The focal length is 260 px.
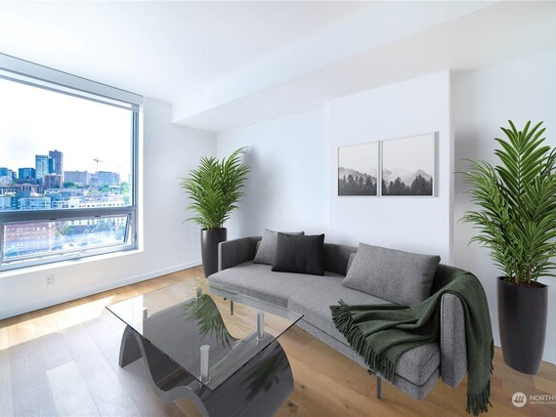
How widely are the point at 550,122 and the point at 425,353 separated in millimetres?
2135

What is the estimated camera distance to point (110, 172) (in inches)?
144

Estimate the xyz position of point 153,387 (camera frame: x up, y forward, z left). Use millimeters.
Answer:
(-1163, 1656, 809)

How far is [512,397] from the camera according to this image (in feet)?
5.76

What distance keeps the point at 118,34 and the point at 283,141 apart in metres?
2.25

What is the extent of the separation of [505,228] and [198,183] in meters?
3.44

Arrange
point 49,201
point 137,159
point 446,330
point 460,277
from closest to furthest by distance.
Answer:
point 446,330 < point 460,277 < point 49,201 < point 137,159

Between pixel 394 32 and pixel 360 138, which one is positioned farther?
pixel 360 138

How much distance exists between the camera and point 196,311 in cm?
205

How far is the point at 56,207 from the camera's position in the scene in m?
3.15

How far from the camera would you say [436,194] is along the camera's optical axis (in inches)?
96.9

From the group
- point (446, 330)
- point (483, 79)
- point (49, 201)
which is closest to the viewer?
point (446, 330)

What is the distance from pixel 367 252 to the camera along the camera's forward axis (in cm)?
243

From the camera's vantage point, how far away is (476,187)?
7.49ft

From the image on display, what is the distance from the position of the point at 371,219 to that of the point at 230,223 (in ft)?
8.58

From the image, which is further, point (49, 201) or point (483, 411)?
point (49, 201)

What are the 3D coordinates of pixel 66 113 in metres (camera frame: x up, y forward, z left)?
(1.20, 3.20, 2.68)

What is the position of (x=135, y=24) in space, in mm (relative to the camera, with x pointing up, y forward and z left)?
(1606, 2224, 1251)

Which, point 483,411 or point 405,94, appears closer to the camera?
point 483,411

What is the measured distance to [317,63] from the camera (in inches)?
95.4

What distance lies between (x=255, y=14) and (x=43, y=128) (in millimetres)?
2826

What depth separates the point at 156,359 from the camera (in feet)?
5.51

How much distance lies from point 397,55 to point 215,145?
3427 millimetres
